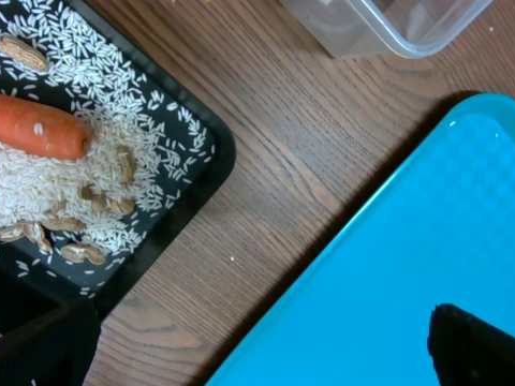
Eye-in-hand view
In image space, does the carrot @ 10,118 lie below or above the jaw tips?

above

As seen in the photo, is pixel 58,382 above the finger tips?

no

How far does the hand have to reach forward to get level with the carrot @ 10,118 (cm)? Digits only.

12.4

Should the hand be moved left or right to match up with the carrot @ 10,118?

left

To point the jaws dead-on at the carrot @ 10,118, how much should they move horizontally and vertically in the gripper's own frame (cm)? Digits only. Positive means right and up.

[-14.4, 2.5]

